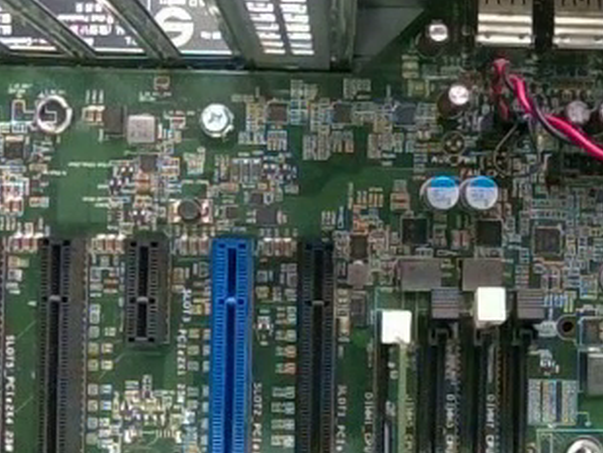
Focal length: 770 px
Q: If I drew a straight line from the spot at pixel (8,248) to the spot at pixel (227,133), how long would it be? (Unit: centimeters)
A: Roughly 6.1 cm.
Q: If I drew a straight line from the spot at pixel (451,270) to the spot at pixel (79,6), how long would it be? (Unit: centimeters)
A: Roughly 10.4 cm.
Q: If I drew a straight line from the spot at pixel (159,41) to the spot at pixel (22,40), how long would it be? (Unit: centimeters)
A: Roughly 3.2 cm.
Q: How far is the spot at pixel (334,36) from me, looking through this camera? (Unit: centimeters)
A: Roughly 16.8 cm.
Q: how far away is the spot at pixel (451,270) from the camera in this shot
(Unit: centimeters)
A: Roughly 19.1 cm.
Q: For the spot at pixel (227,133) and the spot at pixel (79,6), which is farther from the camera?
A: The spot at pixel (227,133).
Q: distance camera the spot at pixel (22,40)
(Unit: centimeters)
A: Roughly 18.1 cm.
